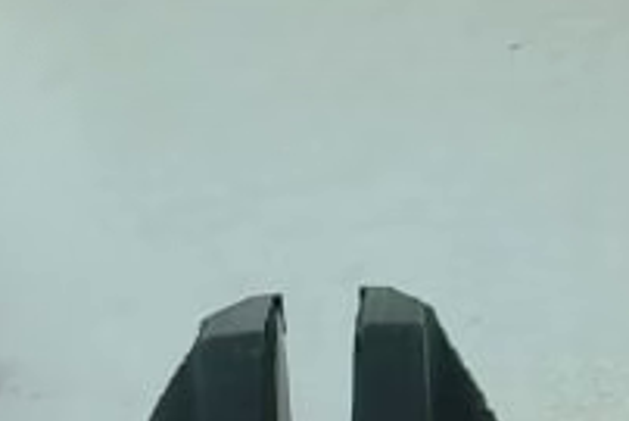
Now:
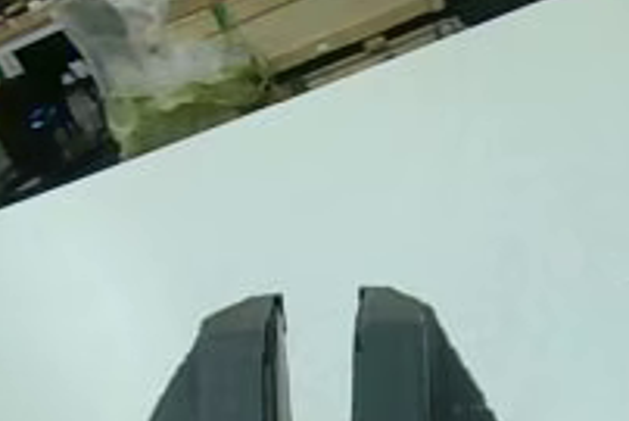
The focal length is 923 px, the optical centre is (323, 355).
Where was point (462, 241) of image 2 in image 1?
out of view
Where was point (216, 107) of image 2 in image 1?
out of view
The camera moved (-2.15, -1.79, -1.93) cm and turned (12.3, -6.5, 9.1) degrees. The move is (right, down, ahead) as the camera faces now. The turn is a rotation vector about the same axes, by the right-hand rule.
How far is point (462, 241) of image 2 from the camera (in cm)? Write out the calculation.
Same point in image 1: out of view, so can't triangulate
Estimated depth: about 37.5 cm
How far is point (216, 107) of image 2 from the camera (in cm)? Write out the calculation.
Same point in image 1: out of view, so can't triangulate
Estimated depth: about 233.8 cm
